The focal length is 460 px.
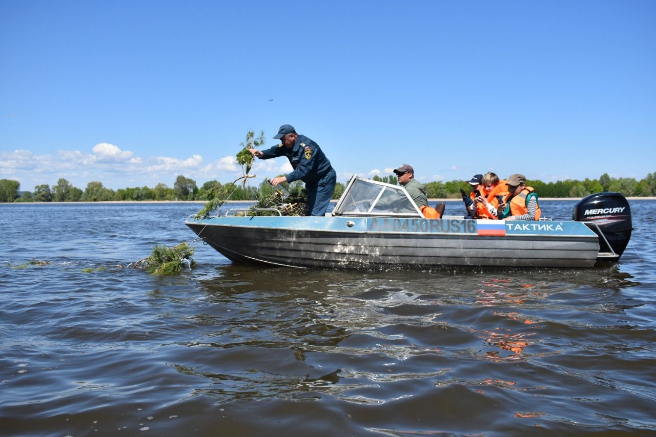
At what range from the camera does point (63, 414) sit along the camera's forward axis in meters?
3.21

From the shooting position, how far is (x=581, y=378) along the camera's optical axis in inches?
147

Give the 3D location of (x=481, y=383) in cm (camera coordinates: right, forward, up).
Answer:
(121, 361, -131)

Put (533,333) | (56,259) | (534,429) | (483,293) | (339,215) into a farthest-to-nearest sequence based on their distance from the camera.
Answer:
1. (56,259)
2. (339,215)
3. (483,293)
4. (533,333)
5. (534,429)

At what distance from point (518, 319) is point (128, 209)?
62029mm

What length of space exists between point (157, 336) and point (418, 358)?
2.79 metres

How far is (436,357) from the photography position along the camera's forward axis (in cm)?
420

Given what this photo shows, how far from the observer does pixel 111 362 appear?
4.21 m

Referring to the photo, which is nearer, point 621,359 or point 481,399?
point 481,399

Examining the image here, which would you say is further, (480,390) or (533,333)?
(533,333)

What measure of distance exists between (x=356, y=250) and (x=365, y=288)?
1.33 m

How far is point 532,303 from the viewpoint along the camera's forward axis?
6188mm

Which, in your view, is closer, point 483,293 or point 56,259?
point 483,293

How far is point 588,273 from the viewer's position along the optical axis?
8.32 meters

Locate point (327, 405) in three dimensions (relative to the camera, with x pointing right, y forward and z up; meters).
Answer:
(0.00, 3.27, -1.34)

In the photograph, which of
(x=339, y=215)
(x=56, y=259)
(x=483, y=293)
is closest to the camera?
(x=483, y=293)

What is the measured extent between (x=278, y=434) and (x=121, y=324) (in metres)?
3.32

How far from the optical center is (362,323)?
17.7ft

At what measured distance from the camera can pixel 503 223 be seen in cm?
816

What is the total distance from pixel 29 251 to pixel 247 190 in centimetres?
763

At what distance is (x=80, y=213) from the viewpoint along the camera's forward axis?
46375mm

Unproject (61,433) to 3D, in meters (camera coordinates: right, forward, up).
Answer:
(-1.74, 2.98, -1.40)

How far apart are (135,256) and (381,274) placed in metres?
6.79
